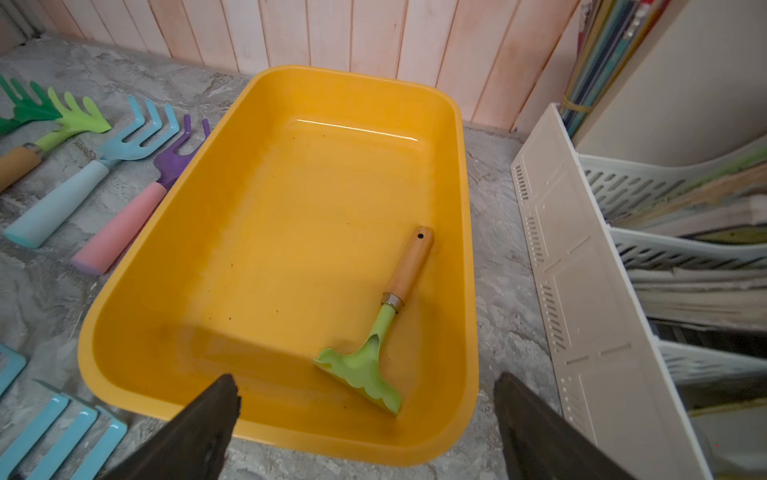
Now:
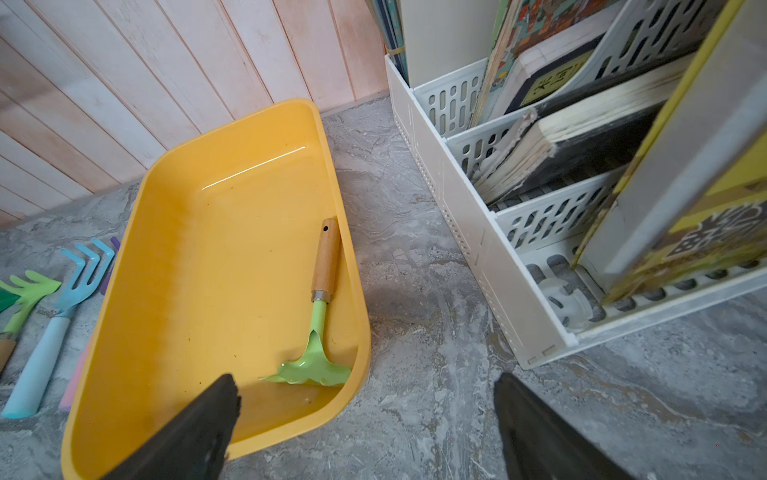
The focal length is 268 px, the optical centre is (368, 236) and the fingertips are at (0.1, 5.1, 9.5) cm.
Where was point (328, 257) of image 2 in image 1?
[415, 267]
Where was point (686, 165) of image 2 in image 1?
out of view
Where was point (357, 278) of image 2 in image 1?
[467, 318]
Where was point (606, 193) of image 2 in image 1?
out of view
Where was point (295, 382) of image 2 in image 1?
[337, 377]
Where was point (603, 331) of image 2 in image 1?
out of view
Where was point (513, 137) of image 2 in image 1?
[731, 280]
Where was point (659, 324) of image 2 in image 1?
out of view
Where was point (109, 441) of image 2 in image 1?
[129, 336]
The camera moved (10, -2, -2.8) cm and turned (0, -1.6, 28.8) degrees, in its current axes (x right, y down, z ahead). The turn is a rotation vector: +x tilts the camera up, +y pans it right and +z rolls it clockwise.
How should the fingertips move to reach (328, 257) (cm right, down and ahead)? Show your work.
Match in image 1: (415, 267)
Lens distortion: small
With the camera's turn undone = (415, 267) rotated by (0, 1.6, -28.8) degrees = (432, 239)
Shift in x = 432 − 328 = 104 px
Pixels from centre = 432 − 368 = 64 px
Depth = (focal length × move right − pixels from centre × move ahead) / shift = (268 × 10 − 64 × (-2.8)) / 104 = (2680 − (-179.2)) / 104 = 2859.2 / 104 = 27.5 cm
Right of the camera ≈ -4.1 cm
Down from the camera ≈ 2.0 cm
Offset = (right, down, depth) − fingertips = (-4.1, 2.0, 27.5) − (0.1, 5.1, 9.5) = (-4.2, -3.1, 18.0) cm
Would closing now pinch that exact spot? no
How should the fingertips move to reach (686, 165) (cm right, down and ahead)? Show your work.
Match in image 1: out of view, so can't triangulate
Depth by eye ≈ 12.7 cm
Right of the camera ≈ 15.1 cm
Down from the camera ≈ -3.1 cm
Offset = (right, down, depth) − fingertips = (15.1, -3.1, 12.7) − (0.1, 5.1, 9.5) = (15.0, -8.2, 3.2) cm
Would closing now pinch that exact spot? no
